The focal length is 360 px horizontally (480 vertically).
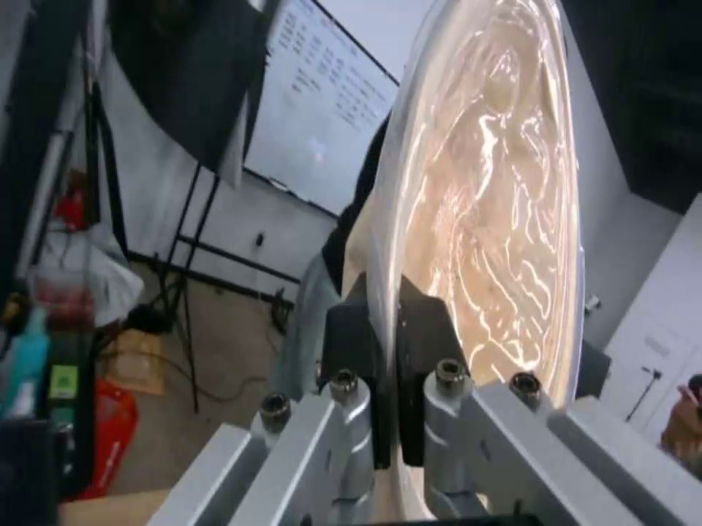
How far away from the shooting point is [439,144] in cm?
17.0

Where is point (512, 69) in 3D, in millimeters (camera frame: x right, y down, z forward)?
(81, -75, 179)

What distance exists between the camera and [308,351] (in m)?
1.013

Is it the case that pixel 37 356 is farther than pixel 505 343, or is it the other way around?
pixel 37 356

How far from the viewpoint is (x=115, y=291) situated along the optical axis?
3.791 ft

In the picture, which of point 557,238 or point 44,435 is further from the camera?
point 44,435

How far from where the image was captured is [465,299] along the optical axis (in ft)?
0.602

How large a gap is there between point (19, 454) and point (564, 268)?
51.3 centimetres

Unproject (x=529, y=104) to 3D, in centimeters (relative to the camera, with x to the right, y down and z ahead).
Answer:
(9.4, -6.5, 18.7)

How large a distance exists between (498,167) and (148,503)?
0.561m

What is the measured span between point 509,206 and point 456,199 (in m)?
0.032

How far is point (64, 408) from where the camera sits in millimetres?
680

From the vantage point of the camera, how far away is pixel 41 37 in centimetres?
46.9

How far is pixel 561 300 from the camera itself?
19.6 centimetres

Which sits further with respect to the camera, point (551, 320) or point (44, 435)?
point (44, 435)

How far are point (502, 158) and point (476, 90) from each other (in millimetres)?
32

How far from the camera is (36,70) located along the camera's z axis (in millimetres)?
475
